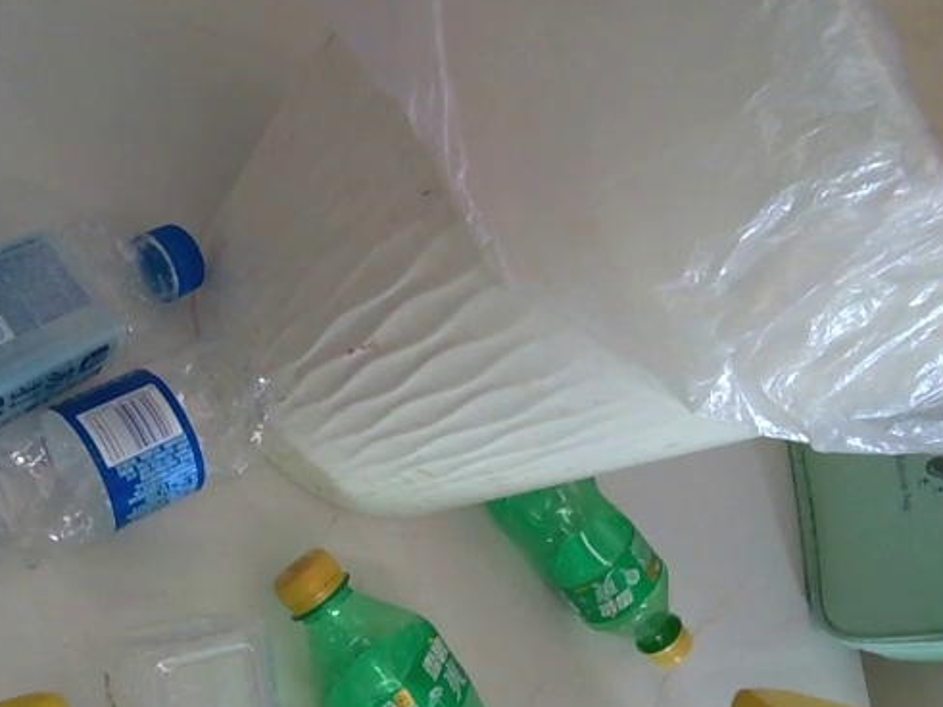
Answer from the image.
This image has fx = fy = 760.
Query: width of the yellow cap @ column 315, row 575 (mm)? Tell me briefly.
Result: In reality, the yellow cap @ column 315, row 575 is 29 mm wide.
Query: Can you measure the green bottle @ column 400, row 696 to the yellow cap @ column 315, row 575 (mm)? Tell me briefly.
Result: Straight-line distance, the green bottle @ column 400, row 696 to the yellow cap @ column 315, row 575: 63 mm.
